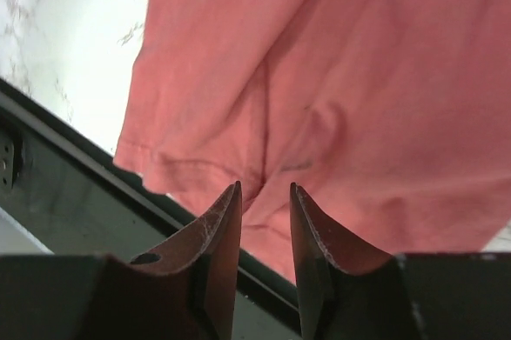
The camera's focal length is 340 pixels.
**Question:** the depth at the cloth at x=368, y=70 (millimeters)? Answer in a sentence.
**Answer:** From the look of it, the cloth at x=368, y=70 is 178 millimeters from the camera.

**Question:** Determine whether the cloth at x=368, y=70 is positioned to the right of the gripper in the frame. (Y/N)
**Answer:** Y

